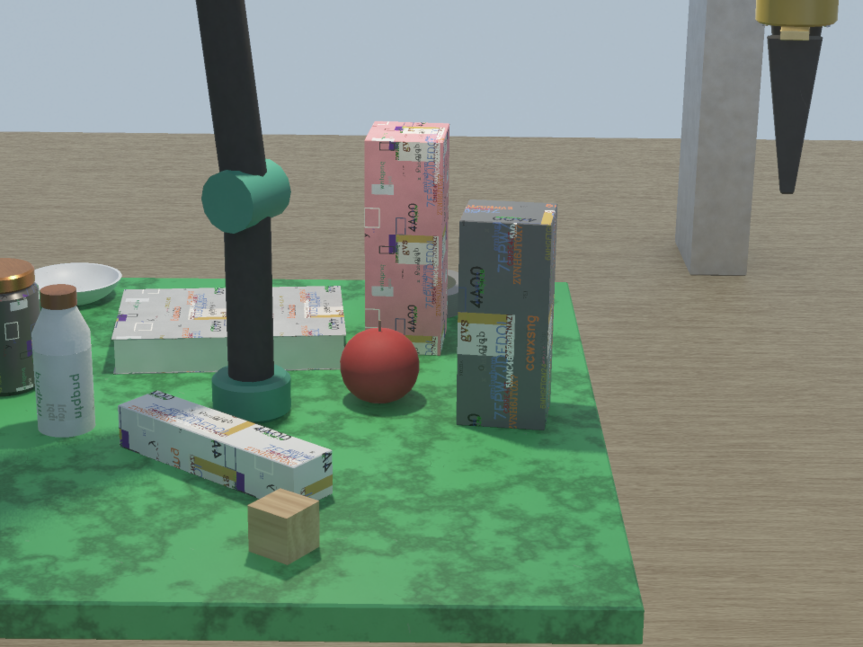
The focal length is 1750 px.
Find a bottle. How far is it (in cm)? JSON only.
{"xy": [62, 365], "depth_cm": 145.5}
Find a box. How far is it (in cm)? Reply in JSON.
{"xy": [505, 314], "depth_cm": 147.0}
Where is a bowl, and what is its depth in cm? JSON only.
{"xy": [83, 278], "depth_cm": 185.3}
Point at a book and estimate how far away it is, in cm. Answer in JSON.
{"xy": [200, 330], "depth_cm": 163.0}
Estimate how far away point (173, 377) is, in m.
1.61
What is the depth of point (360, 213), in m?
5.11
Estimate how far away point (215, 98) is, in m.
1.43
